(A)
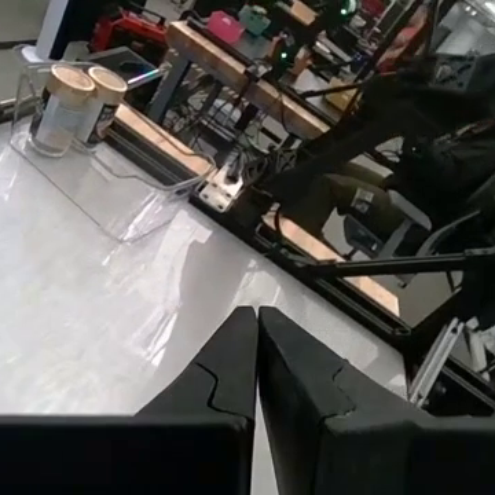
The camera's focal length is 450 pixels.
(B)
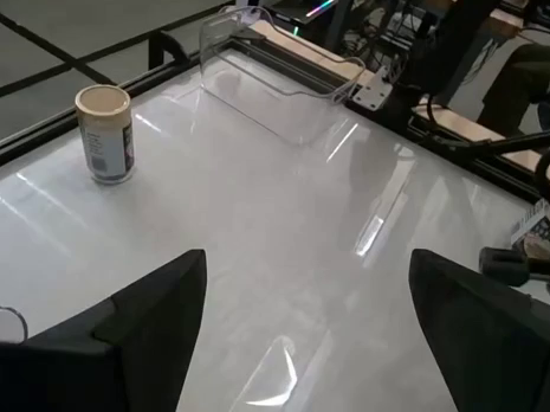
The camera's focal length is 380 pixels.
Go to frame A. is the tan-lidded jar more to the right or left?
left
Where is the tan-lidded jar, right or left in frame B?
left
